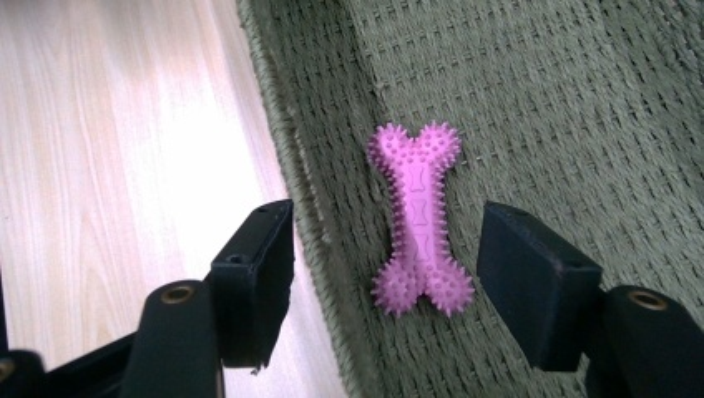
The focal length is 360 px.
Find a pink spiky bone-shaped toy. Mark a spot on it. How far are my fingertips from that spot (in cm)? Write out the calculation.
Where the fingertips would meet: pixel (380, 219), depth ≈ 11.2 cm
Pink spiky bone-shaped toy: pixel (420, 219), depth ≈ 21.1 cm
Ahead = object depth − fingertip depth = 21.1 − 11.2 = 9.9 cm
Right of the fingertips ≈ 3.2 cm
Down from the fingertips ≈ 0.6 cm
Distance = √(ahead² + right² + down²) = √(9.9² + 3.2² + 0.6²) = 10.4 cm
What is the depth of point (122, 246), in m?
0.263
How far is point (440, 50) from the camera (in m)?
0.261
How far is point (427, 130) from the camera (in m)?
0.222
